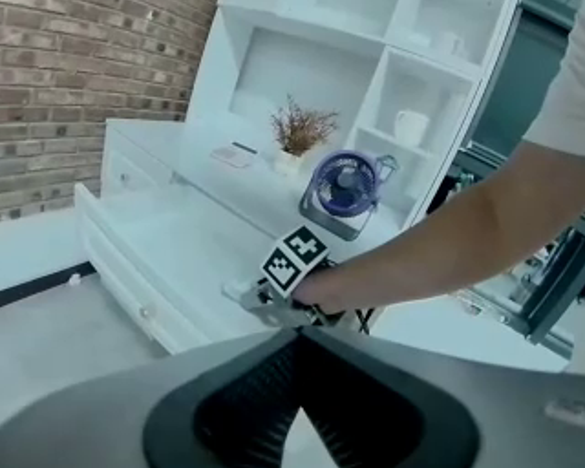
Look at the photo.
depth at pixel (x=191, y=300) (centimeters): 37
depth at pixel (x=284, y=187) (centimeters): 82
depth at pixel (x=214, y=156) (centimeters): 84
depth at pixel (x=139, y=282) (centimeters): 42
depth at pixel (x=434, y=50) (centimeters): 64
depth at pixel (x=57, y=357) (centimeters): 80
